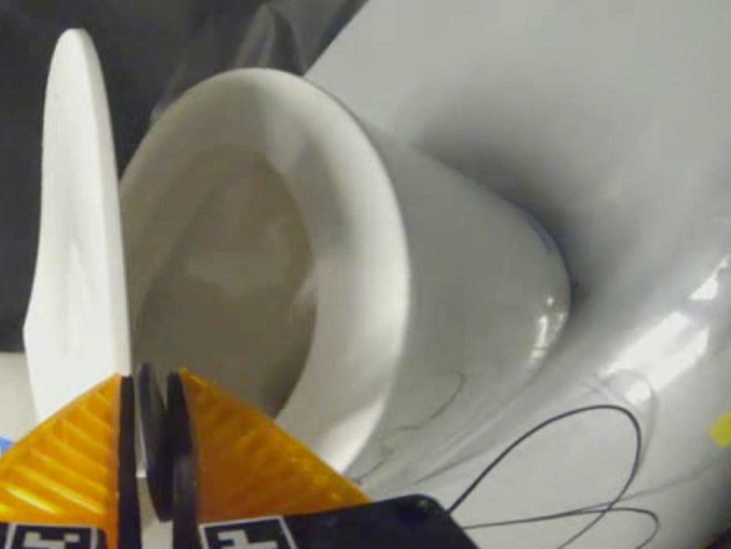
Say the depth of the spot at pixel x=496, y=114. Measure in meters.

About 0.638 meters

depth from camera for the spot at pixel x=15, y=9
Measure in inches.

About 24.0 inches

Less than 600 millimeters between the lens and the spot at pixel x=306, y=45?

Nope

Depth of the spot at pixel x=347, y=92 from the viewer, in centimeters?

About 83.9 centimeters

